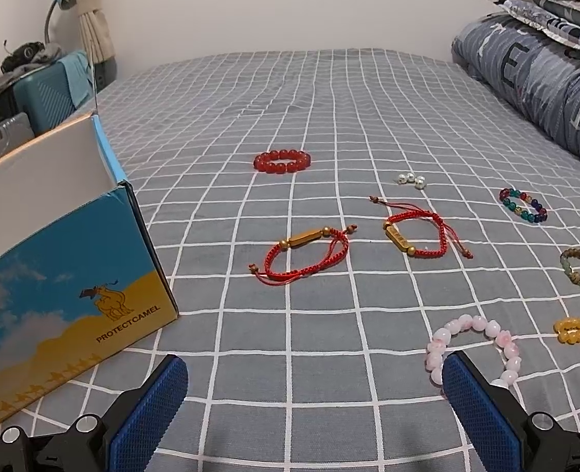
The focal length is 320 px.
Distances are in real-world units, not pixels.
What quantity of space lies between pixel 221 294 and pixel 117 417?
17.3 cm

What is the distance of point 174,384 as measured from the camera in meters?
0.09

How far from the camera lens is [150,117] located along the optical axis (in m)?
0.72

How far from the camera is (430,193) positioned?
337 millimetres

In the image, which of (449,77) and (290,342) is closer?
(290,342)

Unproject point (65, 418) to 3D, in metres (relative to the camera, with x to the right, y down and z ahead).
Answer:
(-0.164, 0.121, 0.154)

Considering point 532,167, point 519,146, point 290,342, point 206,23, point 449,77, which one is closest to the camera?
point 290,342

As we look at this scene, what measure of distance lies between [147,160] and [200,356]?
382 mm

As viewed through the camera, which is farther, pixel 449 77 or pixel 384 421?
pixel 449 77

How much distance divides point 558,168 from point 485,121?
0.821ft

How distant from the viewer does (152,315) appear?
0.21m

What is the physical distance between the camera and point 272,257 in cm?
26.5

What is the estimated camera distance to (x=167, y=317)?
217 mm

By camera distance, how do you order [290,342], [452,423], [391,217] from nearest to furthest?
[452,423]
[290,342]
[391,217]

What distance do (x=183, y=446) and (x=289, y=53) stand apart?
3.991 feet

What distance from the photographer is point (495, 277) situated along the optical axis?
0.23 m

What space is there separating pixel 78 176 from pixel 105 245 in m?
0.23

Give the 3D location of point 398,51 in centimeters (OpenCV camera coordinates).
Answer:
(40.4, -73.6, 103.9)

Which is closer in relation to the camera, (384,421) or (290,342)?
(384,421)

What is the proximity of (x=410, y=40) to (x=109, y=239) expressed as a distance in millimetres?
1281

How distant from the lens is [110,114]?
0.80m

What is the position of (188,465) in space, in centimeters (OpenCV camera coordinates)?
(-5.9, 12.3, 13.4)

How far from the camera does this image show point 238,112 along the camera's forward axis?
0.66 metres
